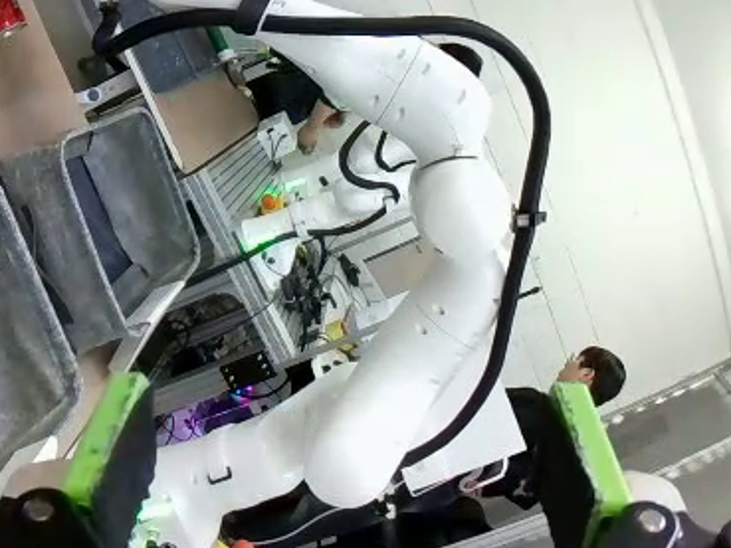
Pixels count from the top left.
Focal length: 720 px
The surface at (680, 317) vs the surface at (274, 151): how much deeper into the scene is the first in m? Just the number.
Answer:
0.7
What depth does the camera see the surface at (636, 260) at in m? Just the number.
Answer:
3.4
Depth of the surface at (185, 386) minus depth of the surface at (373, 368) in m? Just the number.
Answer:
1.2
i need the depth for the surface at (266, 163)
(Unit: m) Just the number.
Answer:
2.7
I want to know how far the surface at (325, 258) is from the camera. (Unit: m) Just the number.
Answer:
2.4
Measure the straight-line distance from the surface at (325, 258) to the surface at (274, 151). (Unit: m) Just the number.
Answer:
0.6
